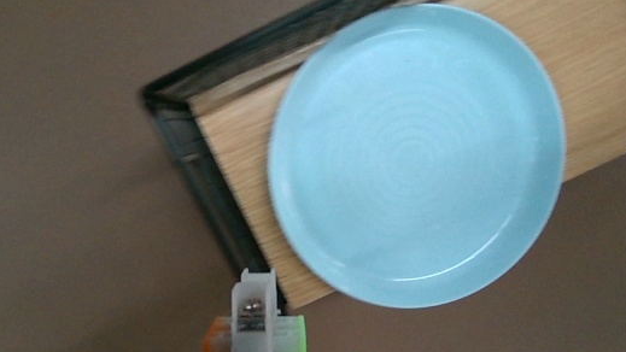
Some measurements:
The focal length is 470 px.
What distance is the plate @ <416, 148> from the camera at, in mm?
295 millimetres
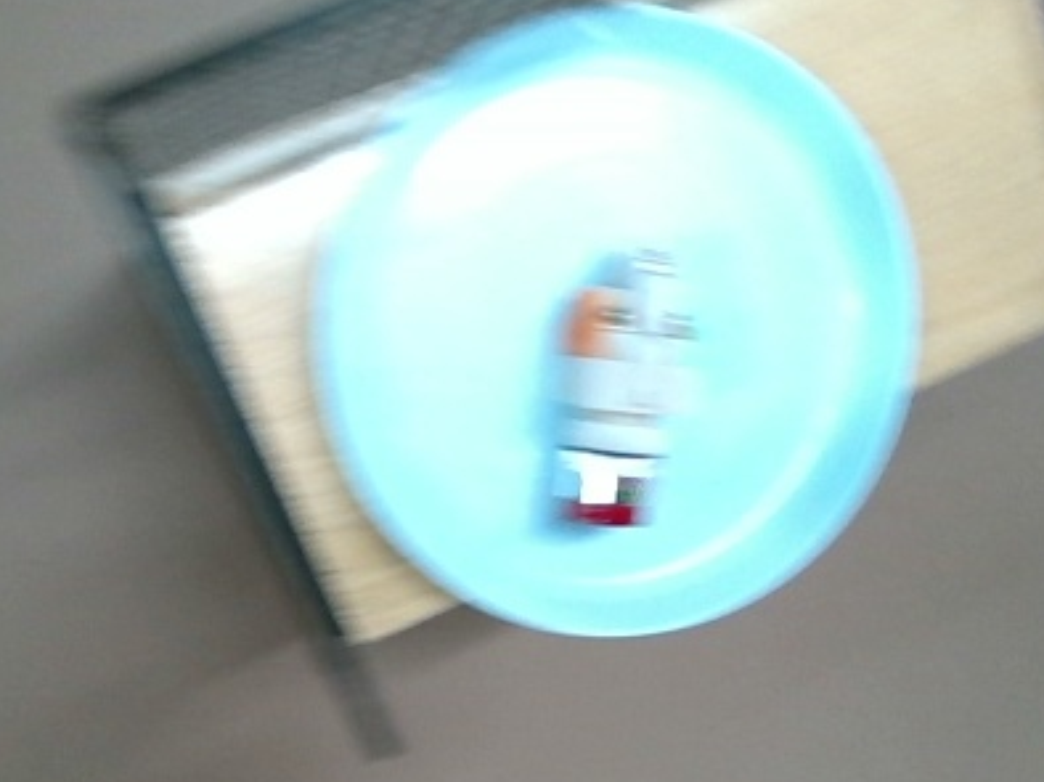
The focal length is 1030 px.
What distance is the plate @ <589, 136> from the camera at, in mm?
306 millimetres
